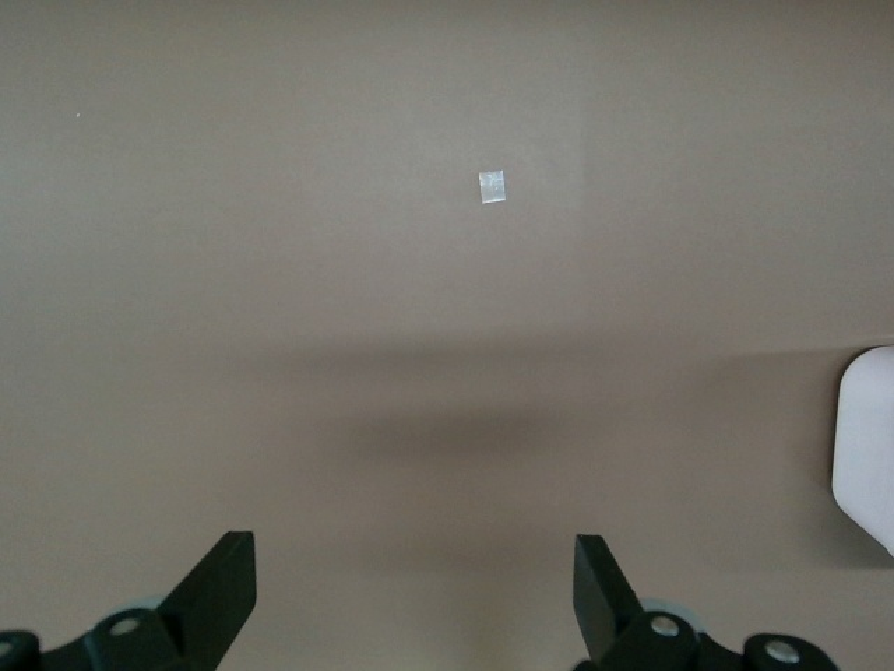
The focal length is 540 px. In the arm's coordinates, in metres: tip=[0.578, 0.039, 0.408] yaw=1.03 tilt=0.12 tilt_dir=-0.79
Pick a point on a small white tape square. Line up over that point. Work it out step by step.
Small white tape square: at (492, 182)
Spot straight below the gripper: (452, 321)
Gap right in the picture ≈ 0.042 m
Gap up in the picture ≈ 0.138 m
Picture right, in the arm's axes = (cos(yaw), sin(yaw)) = (cos(1.03), sin(1.03)) = (0.515, 0.857)
Picture up, in the arm's axes = (-sin(yaw), cos(yaw)) = (-0.857, 0.515)
Move = gap right × picture right + gap up × picture up = 0.042 × (0.515, 0.857) + 0.138 × (-0.857, 0.515) = (-0.097, 0.107) m
Target = tip + move = (0.578, 0.039) + (-0.097, 0.107) = (0.481, 0.146) m
Length of the move = √((-0.097)² + 0.107²) = 0.144 m
Already lined up (within 0.02 m)? 0.144 ≥ 0.02, so no
